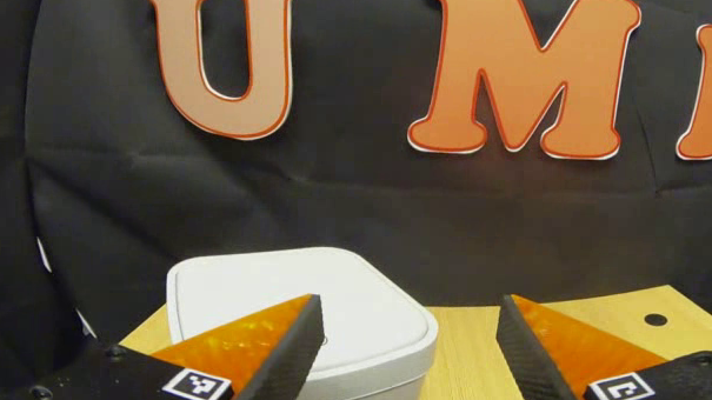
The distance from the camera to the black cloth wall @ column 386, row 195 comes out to 23.9 inches.
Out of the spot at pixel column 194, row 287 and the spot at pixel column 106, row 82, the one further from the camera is the spot at pixel column 106, row 82.
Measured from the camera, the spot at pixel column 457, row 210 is 23.7 inches away.
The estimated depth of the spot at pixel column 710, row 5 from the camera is 14.7 inches.
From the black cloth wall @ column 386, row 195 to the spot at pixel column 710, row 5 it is 29.6 inches.
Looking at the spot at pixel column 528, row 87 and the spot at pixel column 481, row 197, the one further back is the spot at pixel column 481, row 197.
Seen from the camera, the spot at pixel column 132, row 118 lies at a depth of 23.4 inches.
